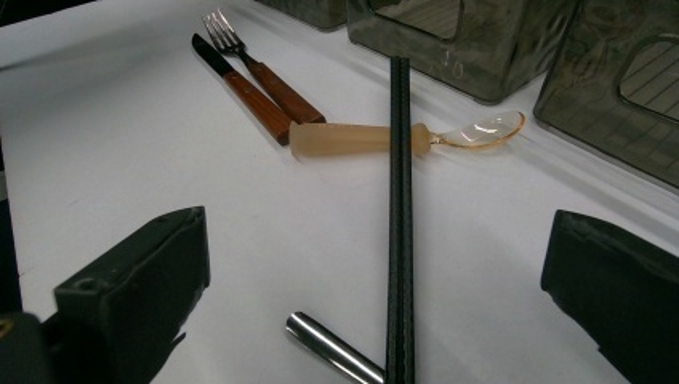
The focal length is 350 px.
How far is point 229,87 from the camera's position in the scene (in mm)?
265

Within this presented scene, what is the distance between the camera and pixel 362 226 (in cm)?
16.9

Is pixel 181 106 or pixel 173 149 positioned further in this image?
pixel 181 106

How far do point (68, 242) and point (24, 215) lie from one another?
4.5 centimetres

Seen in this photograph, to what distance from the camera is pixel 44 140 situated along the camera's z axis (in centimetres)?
25.0

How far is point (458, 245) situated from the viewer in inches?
6.17

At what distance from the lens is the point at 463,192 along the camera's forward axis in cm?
17.6

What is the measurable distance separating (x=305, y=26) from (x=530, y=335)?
31.3cm

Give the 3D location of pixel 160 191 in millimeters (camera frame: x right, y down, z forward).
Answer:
(-103, -1, 200)

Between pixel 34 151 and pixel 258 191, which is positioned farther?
pixel 34 151

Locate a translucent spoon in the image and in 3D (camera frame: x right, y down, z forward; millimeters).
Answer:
[361, 140], at (13, -30, 196)

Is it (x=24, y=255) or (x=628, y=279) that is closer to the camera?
(x=628, y=279)

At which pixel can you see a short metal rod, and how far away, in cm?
(332, 346), 13.1 cm

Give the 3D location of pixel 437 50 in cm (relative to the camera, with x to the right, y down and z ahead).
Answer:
(6.6, -9.4, 22.8)

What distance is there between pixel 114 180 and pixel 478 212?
0.210 meters

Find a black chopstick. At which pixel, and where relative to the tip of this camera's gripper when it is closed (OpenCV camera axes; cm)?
(399, 199), offset (2.0, -0.5, 5.4)

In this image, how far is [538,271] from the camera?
14.4cm

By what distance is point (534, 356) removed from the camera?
0.405 feet

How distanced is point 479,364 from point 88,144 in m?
0.270

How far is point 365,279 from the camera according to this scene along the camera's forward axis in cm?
15.0
